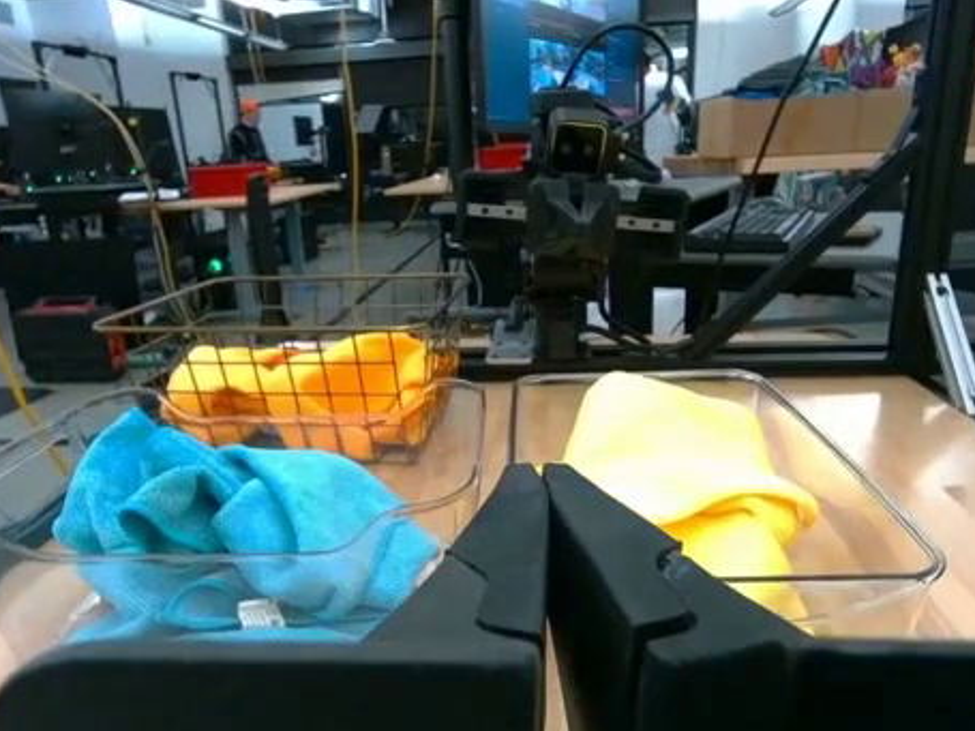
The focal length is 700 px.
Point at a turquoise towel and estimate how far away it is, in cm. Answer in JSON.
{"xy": [168, 496], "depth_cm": 35.0}
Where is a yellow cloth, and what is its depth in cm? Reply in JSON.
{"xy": [669, 444], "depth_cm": 39.0}
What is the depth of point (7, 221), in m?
3.926
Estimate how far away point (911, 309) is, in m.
0.704
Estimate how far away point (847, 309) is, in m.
1.010
